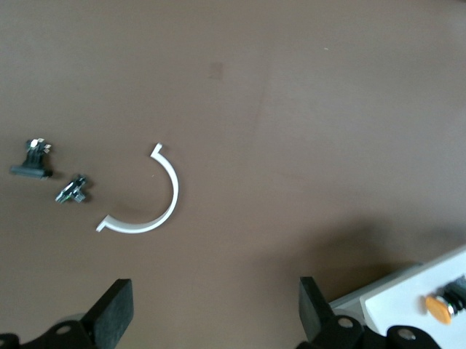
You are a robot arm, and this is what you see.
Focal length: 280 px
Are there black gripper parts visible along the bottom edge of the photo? Yes, black gripper parts are visible at the bottom left and the bottom right.
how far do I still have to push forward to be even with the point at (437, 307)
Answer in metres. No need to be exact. Roughly 0.23 m.
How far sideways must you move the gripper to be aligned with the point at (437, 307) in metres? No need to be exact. 0.30 m right.
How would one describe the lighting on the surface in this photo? The lighting is soft and somewhat dim, with a darker shadow towards the lower right.
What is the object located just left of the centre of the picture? It is a white, curved, C-shaped piece with short ends.
